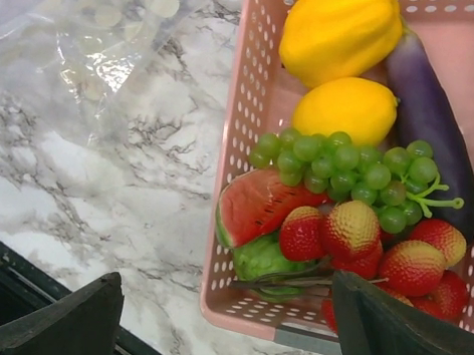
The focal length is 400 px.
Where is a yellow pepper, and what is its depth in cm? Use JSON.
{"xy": [339, 28], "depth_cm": 29.3}
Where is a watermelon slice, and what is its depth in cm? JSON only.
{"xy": [255, 204], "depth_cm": 29.9}
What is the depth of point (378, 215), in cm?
29.5
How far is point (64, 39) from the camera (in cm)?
46.9
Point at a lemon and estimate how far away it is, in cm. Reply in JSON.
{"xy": [358, 106], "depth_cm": 29.9}
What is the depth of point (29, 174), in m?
0.482
